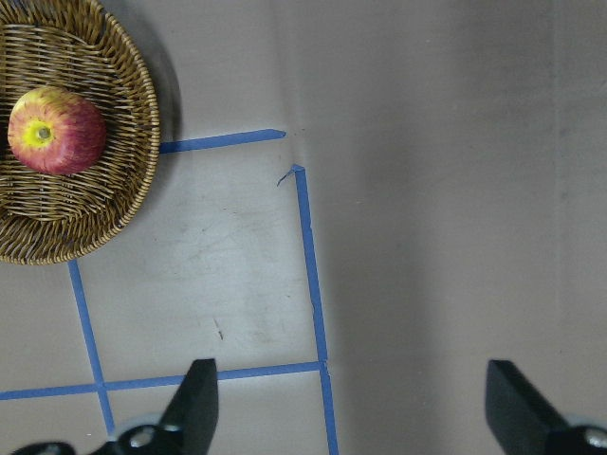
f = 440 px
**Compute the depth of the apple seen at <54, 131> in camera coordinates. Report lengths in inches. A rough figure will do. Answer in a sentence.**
From where the picture was taken, the apple seen at <54, 131> is about 14 inches away.

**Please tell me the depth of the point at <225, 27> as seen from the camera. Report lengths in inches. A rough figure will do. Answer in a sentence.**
The range from the camera to the point at <225, 27> is 15 inches.

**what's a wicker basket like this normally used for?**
it's normally used for holding or carrying things like fruit or bread.

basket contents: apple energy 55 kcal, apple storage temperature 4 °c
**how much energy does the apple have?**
the apple has 55 kcal of energy.

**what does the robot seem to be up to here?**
it looks like it's either picking the apple out of the basket or has just put it in there.

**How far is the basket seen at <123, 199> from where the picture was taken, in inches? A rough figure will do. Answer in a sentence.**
From the lens, the basket seen at <123, 199> is about 16 inches away.

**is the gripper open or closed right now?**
it's open

